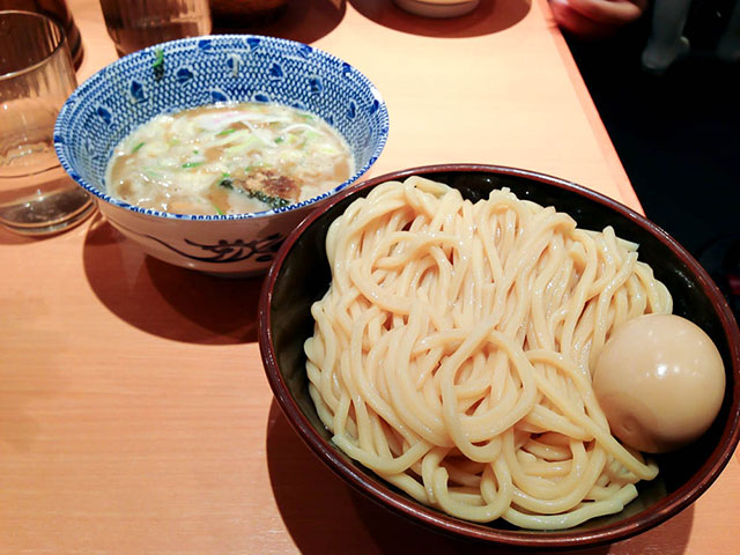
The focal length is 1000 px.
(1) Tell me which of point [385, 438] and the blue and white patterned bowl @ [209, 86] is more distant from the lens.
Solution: I'd go with the blue and white patterned bowl @ [209, 86].
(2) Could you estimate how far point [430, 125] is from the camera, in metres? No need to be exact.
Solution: I'd say 0.54 metres.
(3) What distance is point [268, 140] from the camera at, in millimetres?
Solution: 482 millimetres or so.
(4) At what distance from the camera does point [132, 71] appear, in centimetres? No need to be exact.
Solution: It's roughly 47 centimetres from the lens.
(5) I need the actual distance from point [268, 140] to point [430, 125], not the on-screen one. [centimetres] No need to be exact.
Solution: About 10 centimetres.
